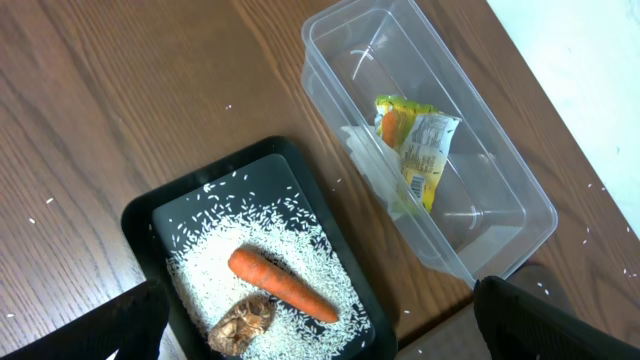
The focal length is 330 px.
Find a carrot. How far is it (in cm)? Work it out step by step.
Location: (250, 265)
Edge pixels: (231, 257), (335, 312)
Size in the image = √((335 - 231)² + (312 - 257)²) = 118 px
Physical size ≈ 12.9 cm
Depth = focal length · physical size / size in the image = 330 · 12.9 / 118 = 36.1 cm
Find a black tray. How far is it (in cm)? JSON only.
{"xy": [150, 248], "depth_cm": 33.5}
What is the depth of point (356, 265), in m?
0.375
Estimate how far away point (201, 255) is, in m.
0.348
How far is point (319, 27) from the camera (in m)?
0.324
